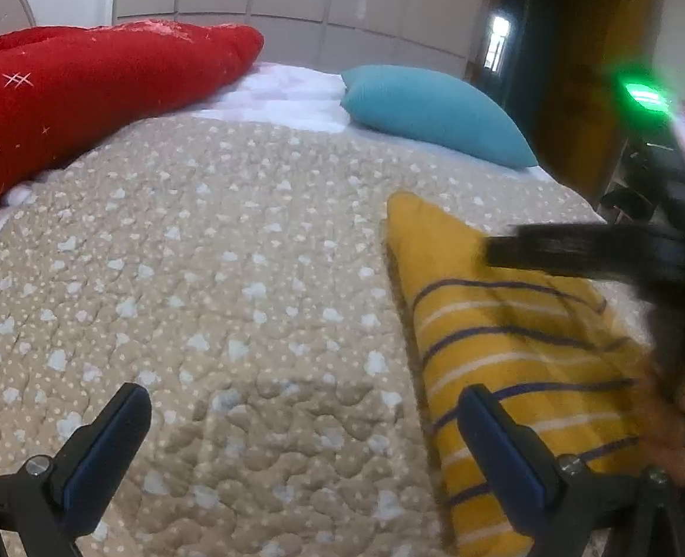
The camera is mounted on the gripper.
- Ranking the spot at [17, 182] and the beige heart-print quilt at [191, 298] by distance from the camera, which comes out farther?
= spot at [17, 182]
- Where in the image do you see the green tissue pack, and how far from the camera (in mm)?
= not in frame
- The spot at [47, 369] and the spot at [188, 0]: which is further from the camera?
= spot at [188, 0]
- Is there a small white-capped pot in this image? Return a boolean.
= false
